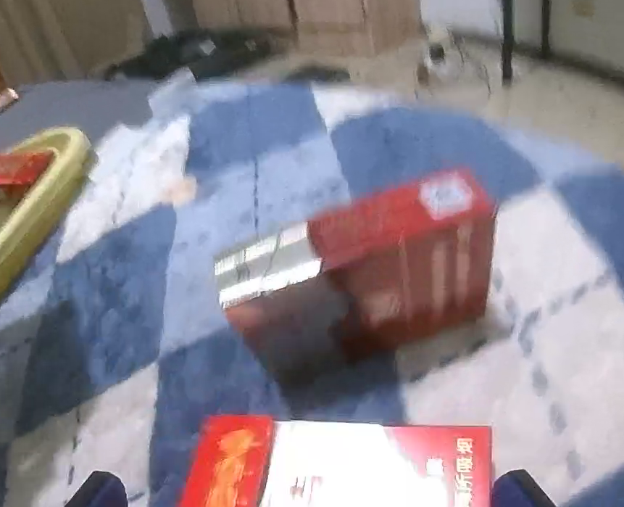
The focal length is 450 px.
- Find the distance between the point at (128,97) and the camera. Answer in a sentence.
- From the lens, the point at (128,97) is about 57cm away.
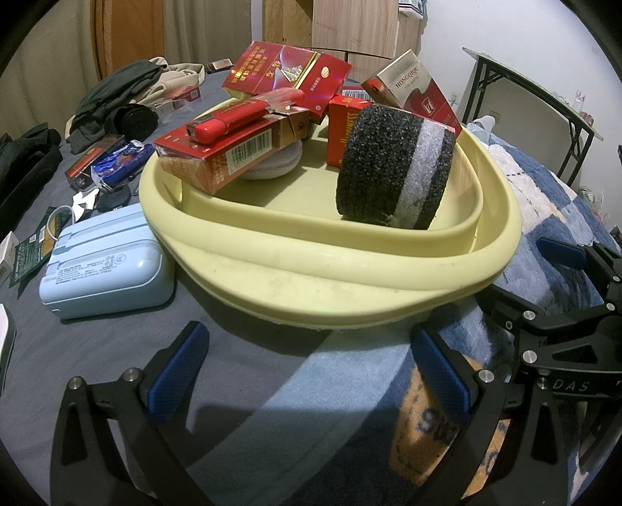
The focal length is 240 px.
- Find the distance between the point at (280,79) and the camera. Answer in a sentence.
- From the lens, the point at (280,79) is about 13cm away.
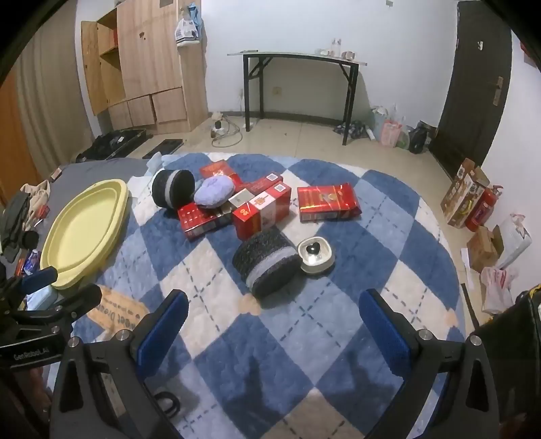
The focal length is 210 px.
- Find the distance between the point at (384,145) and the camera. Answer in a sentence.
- From the lens, the point at (384,145) is about 157cm away.
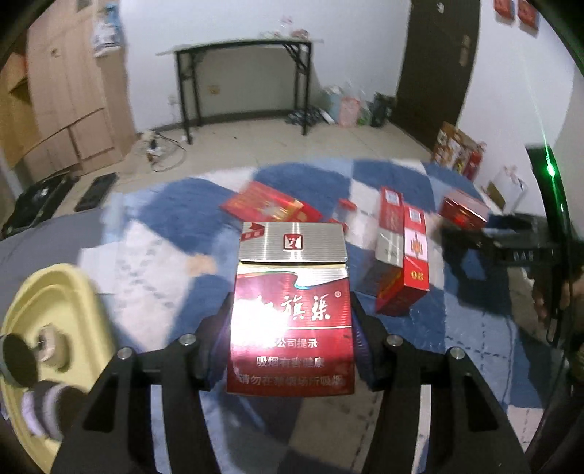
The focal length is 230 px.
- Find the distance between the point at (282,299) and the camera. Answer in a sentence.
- From the lens, the point at (282,299) is about 10cm away.
